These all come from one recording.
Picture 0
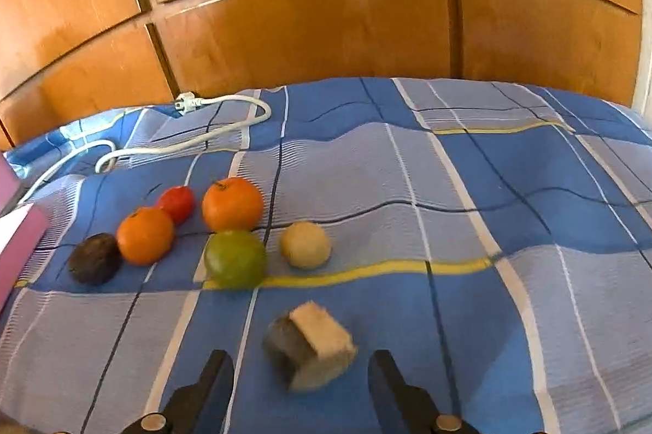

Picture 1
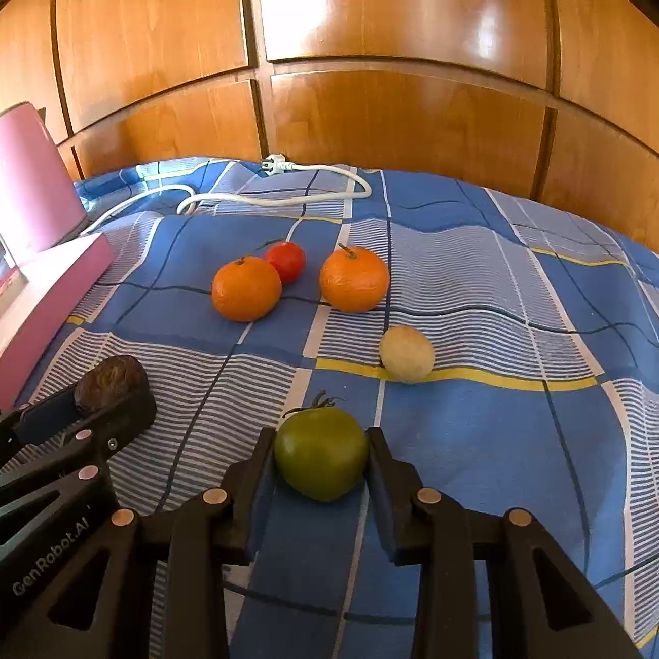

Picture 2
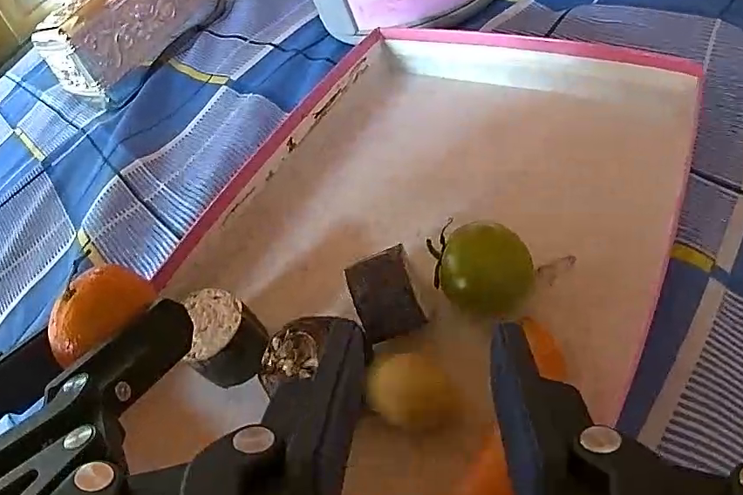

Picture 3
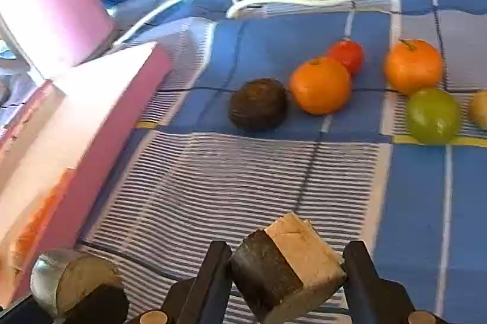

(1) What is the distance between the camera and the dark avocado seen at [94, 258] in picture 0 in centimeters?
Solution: The distance between the lens and the dark avocado seen at [94, 258] in picture 0 is 19.7 cm.
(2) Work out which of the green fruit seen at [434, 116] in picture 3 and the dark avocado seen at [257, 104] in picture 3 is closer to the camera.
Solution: Of the green fruit seen at [434, 116] in picture 3 and the dark avocado seen at [257, 104] in picture 3, nearest the camera position is the green fruit.
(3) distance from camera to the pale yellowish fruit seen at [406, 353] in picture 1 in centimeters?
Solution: The pale yellowish fruit seen at [406, 353] in picture 1 has a depth from the camera of 13.4 cm.
